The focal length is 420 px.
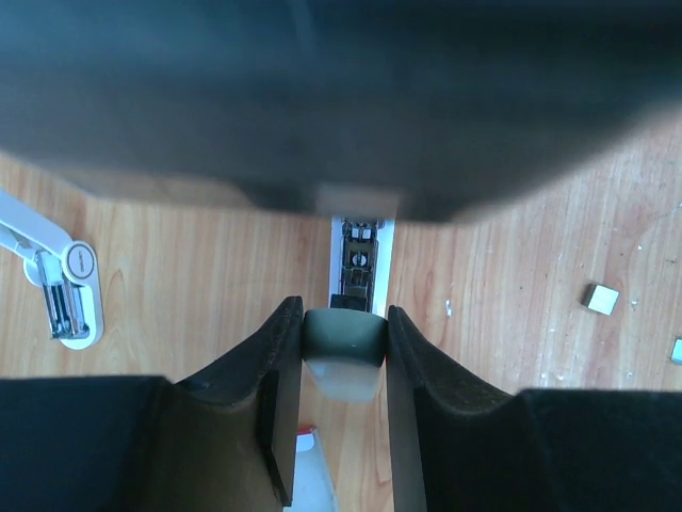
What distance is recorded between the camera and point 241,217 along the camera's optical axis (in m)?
0.25

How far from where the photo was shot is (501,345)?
23.2cm

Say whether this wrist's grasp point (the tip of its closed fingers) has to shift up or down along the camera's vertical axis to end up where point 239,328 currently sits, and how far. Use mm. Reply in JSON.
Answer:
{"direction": "down", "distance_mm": 23}

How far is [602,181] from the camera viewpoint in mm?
221

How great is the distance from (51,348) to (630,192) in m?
0.36

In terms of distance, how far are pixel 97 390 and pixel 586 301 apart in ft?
0.79

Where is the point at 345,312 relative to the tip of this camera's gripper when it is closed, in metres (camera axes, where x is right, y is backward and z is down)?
(0.000, 0.020, -0.002)

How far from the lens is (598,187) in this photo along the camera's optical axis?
22.2 centimetres

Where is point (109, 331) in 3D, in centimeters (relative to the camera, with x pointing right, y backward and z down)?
(-15.1, -26.2, 4.5)

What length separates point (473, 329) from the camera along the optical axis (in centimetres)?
23.4

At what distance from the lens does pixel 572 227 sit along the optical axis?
0.22 meters

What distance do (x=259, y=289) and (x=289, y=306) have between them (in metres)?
0.12

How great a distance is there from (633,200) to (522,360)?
0.10 meters

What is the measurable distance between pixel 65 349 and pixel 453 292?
0.811 feet

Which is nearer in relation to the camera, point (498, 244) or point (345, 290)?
point (345, 290)

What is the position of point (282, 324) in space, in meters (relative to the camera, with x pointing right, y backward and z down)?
(-0.017, -0.111, 0.017)

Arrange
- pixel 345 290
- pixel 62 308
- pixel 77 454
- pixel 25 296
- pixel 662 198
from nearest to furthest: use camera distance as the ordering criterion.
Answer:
1. pixel 77 454
2. pixel 345 290
3. pixel 662 198
4. pixel 62 308
5. pixel 25 296

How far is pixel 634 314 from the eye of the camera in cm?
22.2

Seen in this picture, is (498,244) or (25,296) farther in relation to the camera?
(25,296)

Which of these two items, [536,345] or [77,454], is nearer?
[77,454]

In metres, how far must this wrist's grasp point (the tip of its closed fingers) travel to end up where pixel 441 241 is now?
0.10

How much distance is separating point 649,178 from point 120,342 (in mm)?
321

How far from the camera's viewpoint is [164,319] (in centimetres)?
25.7

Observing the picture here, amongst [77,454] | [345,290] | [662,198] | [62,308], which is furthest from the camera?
[62,308]

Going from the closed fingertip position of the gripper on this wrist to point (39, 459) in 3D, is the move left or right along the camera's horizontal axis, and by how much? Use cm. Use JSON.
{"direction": "left", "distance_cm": 2.2}

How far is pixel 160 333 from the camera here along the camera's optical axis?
10.14 inches

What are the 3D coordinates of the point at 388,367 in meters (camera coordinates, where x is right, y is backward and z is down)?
(0.009, -0.088, 0.023)
